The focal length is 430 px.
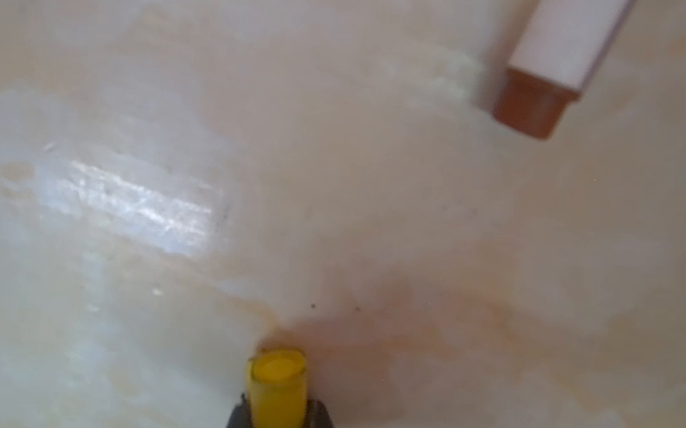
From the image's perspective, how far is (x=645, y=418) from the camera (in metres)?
0.103

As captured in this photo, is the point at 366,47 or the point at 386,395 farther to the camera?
the point at 386,395

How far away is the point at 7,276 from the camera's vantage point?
83 mm

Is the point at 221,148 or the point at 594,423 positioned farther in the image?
the point at 594,423

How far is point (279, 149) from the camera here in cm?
7.5

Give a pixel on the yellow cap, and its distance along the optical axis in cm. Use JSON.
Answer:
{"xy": [277, 380], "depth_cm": 8.5}

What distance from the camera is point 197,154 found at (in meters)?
0.075

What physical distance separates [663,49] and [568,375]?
0.198ft

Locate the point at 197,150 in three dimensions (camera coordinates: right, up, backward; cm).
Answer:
(-2.7, 1.1, -7.4)

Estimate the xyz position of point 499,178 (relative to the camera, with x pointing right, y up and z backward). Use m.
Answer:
(0.026, 0.006, -0.079)

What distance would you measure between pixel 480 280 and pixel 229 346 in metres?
0.053

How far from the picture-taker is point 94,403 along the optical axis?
0.324 feet

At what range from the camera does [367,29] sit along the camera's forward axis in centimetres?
6.8

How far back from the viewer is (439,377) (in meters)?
0.097

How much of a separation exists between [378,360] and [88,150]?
2.81 inches

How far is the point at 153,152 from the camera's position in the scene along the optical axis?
0.074m

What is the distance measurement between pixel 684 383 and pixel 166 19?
0.119m
